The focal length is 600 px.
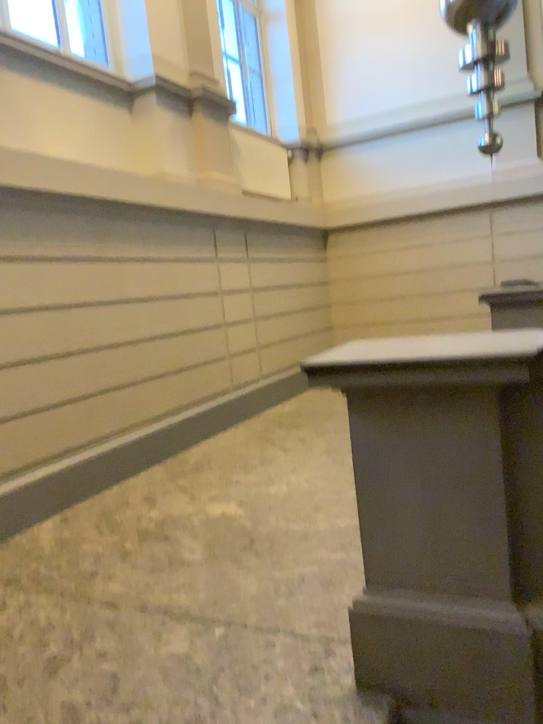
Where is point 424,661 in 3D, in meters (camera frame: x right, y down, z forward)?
(0.42, 0.84, 1.65)

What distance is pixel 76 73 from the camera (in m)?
4.59

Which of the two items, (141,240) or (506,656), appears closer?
(506,656)

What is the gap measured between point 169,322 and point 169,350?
23cm

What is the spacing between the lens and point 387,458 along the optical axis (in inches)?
65.0

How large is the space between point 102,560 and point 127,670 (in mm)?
952

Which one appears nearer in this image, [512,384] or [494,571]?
[512,384]

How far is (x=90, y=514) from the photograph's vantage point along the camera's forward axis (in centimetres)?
352

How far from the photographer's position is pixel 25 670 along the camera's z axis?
2.03 m

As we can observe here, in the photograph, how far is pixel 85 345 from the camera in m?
3.97

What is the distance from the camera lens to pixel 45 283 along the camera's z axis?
145 inches

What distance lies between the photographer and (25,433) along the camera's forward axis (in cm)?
352

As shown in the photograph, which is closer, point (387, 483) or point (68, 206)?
point (387, 483)

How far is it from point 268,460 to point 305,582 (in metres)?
1.84

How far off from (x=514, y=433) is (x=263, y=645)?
3.70 feet

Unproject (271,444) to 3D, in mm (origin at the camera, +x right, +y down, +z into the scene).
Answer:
(10, 708, 4734)

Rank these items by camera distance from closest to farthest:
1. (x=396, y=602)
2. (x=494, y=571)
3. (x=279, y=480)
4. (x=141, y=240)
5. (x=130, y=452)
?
(x=494, y=571) → (x=396, y=602) → (x=279, y=480) → (x=130, y=452) → (x=141, y=240)

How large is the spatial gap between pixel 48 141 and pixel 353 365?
11.6ft

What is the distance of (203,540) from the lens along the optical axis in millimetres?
2953

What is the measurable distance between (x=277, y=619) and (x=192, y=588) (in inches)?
18.3

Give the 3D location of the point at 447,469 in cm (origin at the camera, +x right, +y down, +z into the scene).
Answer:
(47, 30, 159)

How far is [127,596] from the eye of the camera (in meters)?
2.47

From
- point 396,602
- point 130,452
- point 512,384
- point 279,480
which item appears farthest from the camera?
point 130,452
